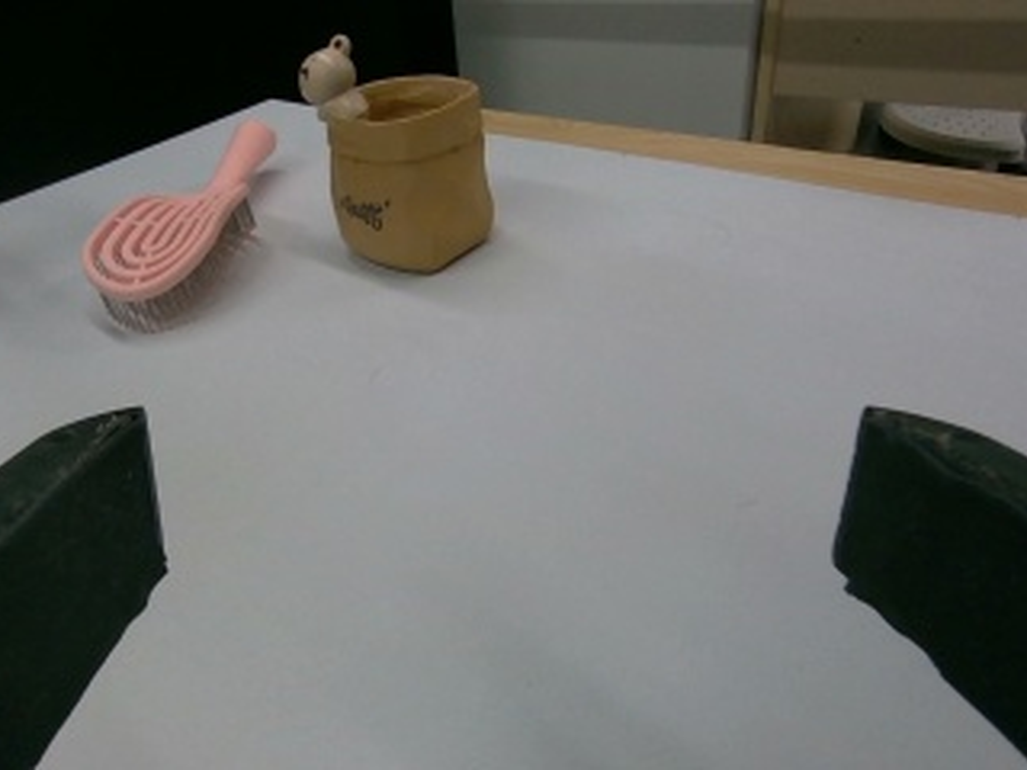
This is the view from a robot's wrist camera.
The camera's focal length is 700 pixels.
- Tell me if the tan cup seen at 405,152 would slide into a 3 cm opening without touching the sides.
- no
